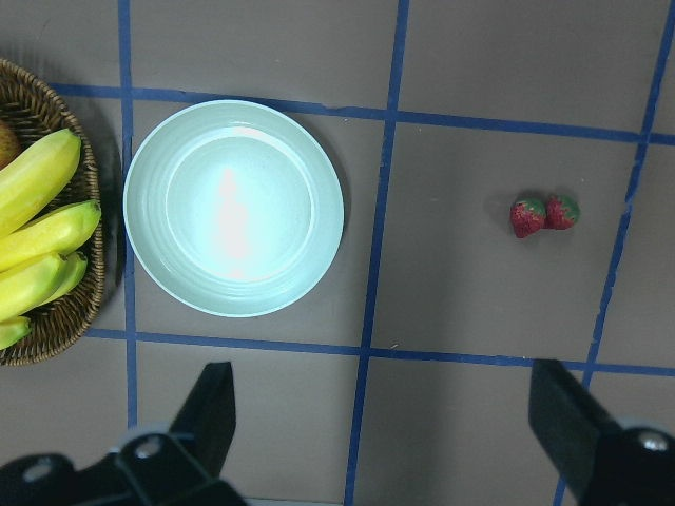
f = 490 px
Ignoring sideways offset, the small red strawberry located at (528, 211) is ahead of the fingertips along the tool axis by 0.303 meters.
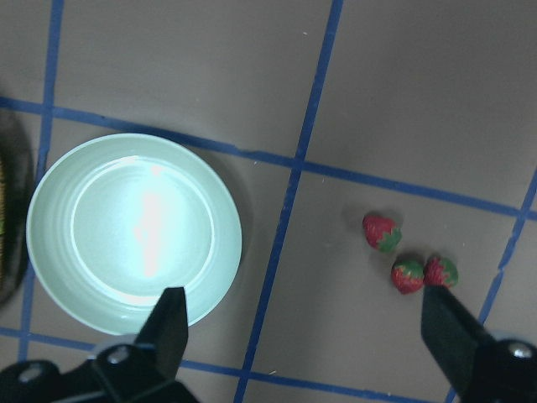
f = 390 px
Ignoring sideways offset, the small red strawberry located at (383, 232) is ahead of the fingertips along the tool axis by 0.213 meters.
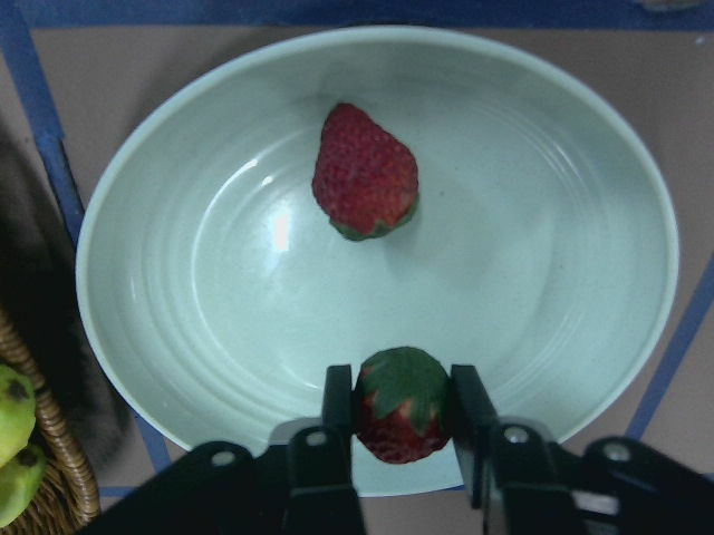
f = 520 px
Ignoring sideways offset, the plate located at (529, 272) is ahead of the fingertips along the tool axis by 0.038 meters.
